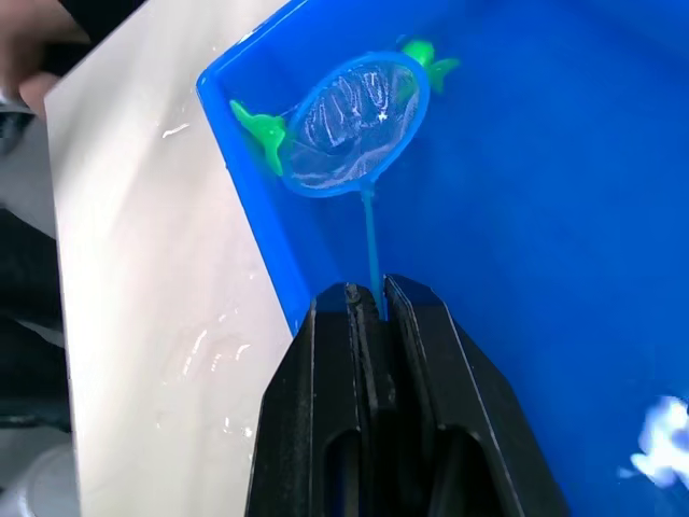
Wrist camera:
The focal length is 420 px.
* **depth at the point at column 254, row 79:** 220 mm
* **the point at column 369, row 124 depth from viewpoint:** 183 mm
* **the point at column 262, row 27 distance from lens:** 212 mm
